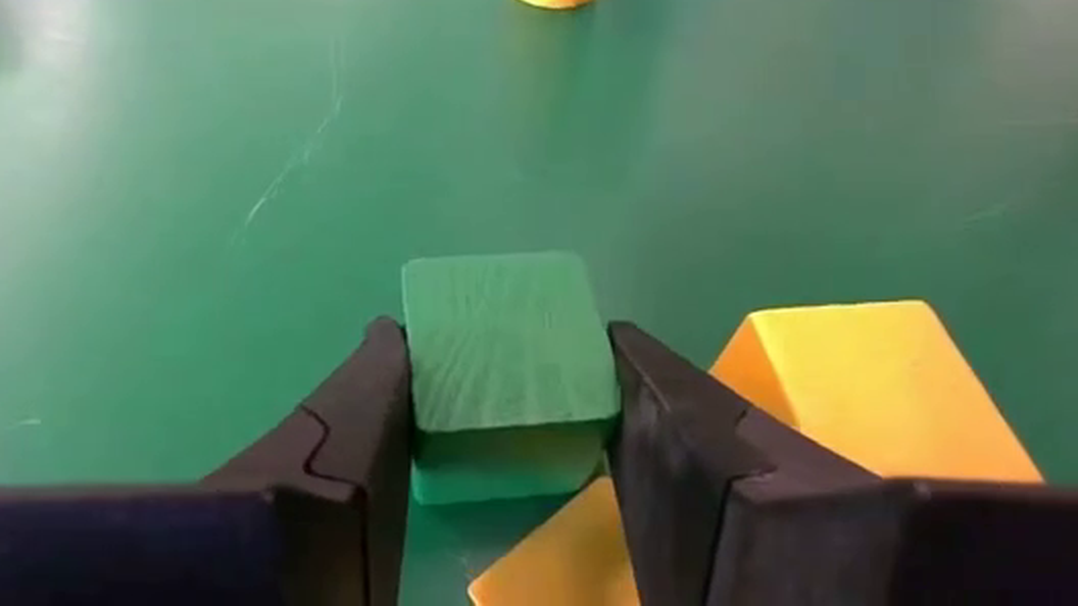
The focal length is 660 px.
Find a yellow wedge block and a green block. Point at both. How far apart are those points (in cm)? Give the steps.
Yellow wedge block: at (566, 568), depth ≈ 10.0 cm
Green block: at (511, 358), depth ≈ 8.9 cm
Gap across the image ≈ 3.5 cm
Depth gap = 10.0 - 8.9 = 1.1 cm
Straight-line distance = √(gap across the image² + depth gap²) = √(3.5² + 1.1²) = 3.7 cm
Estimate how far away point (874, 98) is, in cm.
17.4
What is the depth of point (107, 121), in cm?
16.5
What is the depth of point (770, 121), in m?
0.167
